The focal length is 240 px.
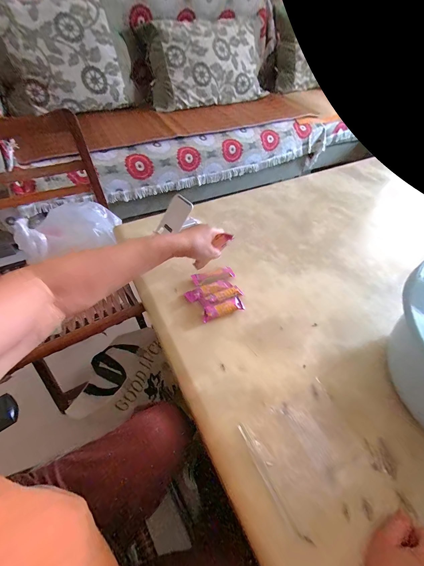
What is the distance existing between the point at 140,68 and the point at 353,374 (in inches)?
63.56

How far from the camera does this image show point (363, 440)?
360 millimetres

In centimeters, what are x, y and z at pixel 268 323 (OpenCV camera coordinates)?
(11.2, 8.1, 47.1)

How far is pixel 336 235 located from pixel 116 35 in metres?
1.409

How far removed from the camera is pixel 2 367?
0.775 feet

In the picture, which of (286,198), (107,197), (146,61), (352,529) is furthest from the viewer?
(146,61)

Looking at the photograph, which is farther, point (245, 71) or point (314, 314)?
point (245, 71)

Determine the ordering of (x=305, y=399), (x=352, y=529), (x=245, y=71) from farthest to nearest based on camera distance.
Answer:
(x=245, y=71), (x=305, y=399), (x=352, y=529)

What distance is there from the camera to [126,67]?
1212mm

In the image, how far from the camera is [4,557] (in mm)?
170

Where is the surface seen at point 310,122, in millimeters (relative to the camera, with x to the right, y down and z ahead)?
(555, -903, 1333)

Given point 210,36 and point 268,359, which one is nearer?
point 268,359

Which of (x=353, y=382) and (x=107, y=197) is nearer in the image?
(x=353, y=382)

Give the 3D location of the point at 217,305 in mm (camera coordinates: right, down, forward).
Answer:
(12, 46, 472)

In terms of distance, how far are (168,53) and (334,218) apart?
123.6cm

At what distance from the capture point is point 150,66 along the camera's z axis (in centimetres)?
121.5

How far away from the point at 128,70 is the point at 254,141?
749 mm

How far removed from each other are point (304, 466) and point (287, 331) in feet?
0.685

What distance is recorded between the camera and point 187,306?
484mm

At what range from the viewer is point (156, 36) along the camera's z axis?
3.823 ft

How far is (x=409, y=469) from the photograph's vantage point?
0.337m

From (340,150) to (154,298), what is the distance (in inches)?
70.89

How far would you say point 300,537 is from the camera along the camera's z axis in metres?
0.288
